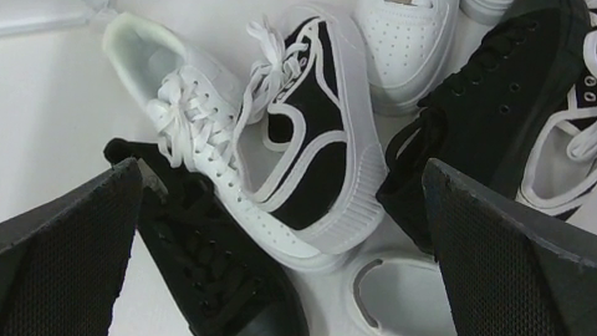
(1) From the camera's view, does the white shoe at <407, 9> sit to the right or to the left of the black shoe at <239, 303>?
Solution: Right
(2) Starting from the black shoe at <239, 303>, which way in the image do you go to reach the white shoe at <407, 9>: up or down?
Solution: Up
